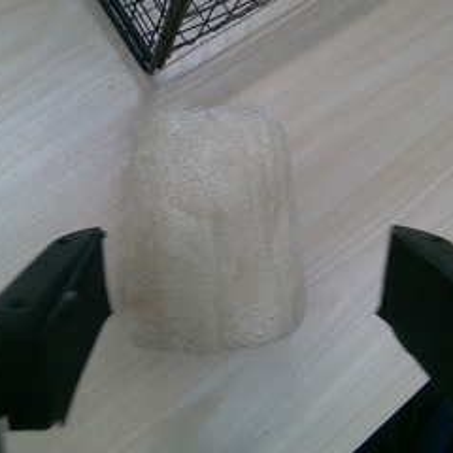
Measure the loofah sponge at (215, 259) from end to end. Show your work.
Physical size ~ 7.5 cm
Endpoints: (215, 110), (215, 350)
Apparent size = 350 - 110 = 240 px
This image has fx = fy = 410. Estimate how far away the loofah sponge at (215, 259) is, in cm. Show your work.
Depth = focal length * physical size / apparent size = 410 * 7.5 / 240 = 12.8 cm
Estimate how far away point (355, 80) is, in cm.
20.6
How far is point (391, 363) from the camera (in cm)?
21.3
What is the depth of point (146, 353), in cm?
18.1
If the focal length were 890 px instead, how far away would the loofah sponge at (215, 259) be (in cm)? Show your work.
Depth = focal length * physical size / apparent size = 890 * 7.5 / 240 = 27.8 cm
